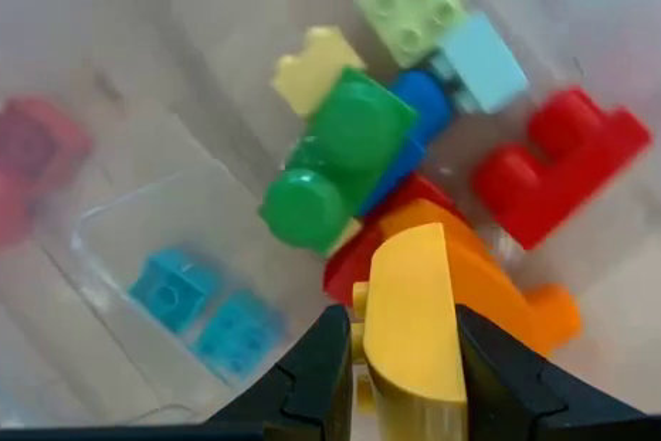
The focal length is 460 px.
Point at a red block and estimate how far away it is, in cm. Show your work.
Location: (589, 141)
Edges: (495, 218), (608, 113)
Size in pixels = sqrt((608 - 495)**2 + (218 - 113)**2) = 154 px
Physical size ~ 5.9 cm
Distance = focal length * physical size / size in pixels = 460 * 5.9 / 154 = 17.6 cm
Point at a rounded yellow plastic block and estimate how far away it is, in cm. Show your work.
Location: (413, 356)
Edges: (371, 373), (460, 362)
Size in pixels = sqrt((460 - 371)**2 + (373 - 362)**2) = 90 px
Physical size ~ 1.7 cm
Distance = focal length * physical size / size in pixels = 460 * 1.7 / 90 = 8.7 cm
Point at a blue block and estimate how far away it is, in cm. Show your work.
Location: (176, 285)
Edges: (144, 265), (202, 308)
Size in pixels = sqrt((202 - 144)**2 + (308 - 265)**2) = 72 px
Physical size ~ 3.4 cm
Distance = focal length * physical size / size in pixels = 460 * 3.4 / 72 = 21.7 cm
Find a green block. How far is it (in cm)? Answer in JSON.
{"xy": [410, 21], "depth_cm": 17.9}
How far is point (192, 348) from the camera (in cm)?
22.8
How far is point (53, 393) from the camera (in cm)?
26.2
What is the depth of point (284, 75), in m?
0.180
